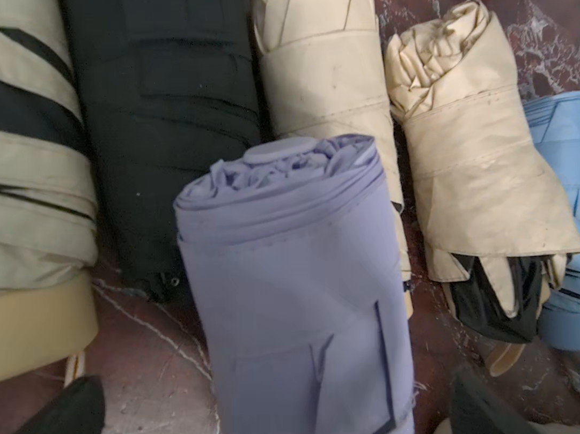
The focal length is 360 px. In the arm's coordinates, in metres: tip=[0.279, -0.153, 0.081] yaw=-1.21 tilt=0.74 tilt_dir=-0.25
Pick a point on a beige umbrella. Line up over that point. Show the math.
Beige umbrella: pixel (322, 51)
Spot straight below the gripper: (269, 387)
Error right in the picture ≈ 0.032 m
Error up in the picture ≈ 0.104 m
Picture right, in the arm's axes = (cos(yaw), sin(yaw)) = (cos(-1.21), sin(-1.21)) = (0.353, -0.936)
Picture up, in the arm's axes = (-sin(yaw), cos(yaw)) = (0.936, 0.353)
Move = error right · picture right + error up · picture up = 0.032 · (0.353, -0.936) + 0.104 · (0.936, 0.353) = (0.109, 0.007) m
Goal = tip + move = (0.279, -0.153) + (0.109, 0.007) = (0.388, -0.146) m
Distance to move = √(0.109² + 0.007²) = 0.109 m
Lined up to begin with (within 0.02 m)? 0.109 ≥ 0.02, so no
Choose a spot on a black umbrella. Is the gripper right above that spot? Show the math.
Black umbrella: pixel (149, 62)
Spot straight below the gripper: (269, 387)
Error right in the picture ≈ -0.031 m
Error up in the picture ≈ 0.090 m
Picture right, in the arm's axes = (cos(yaw), sin(yaw)) = (cos(-1.21), sin(-1.21)) = (0.353, -0.936)
Picture up, in the arm's axes = (-sin(yaw), cos(yaw)) = (0.936, 0.353)
Move = error right · picture right + error up · picture up = -0.031 · (0.353, -0.936) + 0.090 · (0.936, 0.353) = (0.073, 0.061) m
Goal = tip + move = (0.279, -0.153) + (0.073, 0.061) = (0.352, -0.092) m
Distance to move = √(0.073² + 0.061²) = 0.095 m
Lined up (within 0.02 m)? 0.095 ≥ 0.02, so no
